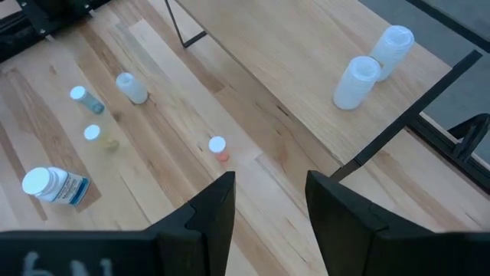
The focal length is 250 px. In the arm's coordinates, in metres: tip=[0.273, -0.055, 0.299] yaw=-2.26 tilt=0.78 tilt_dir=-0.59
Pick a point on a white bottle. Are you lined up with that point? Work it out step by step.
White bottle: at (57, 186)
Going straight down, the gripper lands at: (272, 231)
Offset right in the picture ≈ -0.317 m
Offset up in the picture ≈ 0.056 m
Picture right, in the arm's axes = (cos(yaw), sin(yaw)) = (cos(-2.26), sin(-2.26)) = (-0.636, -0.772)
Picture up, in the arm's axes = (-sin(yaw), cos(yaw)) = (0.772, -0.636)
Move = offset right × picture right + offset up × picture up = -0.317 × (-0.636, -0.772) + 0.056 × (0.772, -0.636) = (0.245, 0.209) m
New position = tip + move = (0.273, -0.055) + (0.245, 0.209) = (0.518, 0.154) m
Length of the move = √(0.245² + 0.209²) = 0.322 m
Lined up (within 0.02 m)? 0.322 ≥ 0.02, so no
